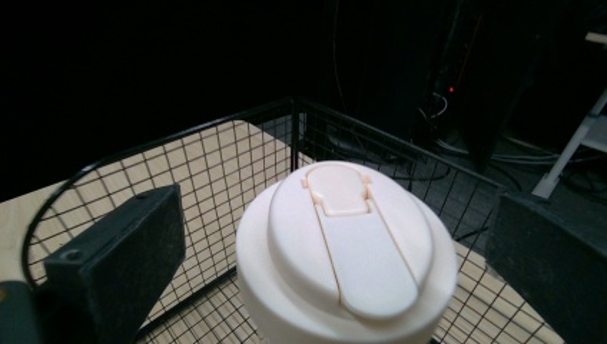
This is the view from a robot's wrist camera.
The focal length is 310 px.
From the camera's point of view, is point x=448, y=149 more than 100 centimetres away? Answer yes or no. Yes.
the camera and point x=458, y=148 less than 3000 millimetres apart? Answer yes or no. Yes.
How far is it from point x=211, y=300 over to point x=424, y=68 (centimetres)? I get 134.2 centimetres.
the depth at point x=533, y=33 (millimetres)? Estimated at 1123 millimetres.
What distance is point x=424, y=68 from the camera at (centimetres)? It's 133.6 centimetres away.
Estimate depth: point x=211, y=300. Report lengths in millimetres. Close to 286 millimetres.
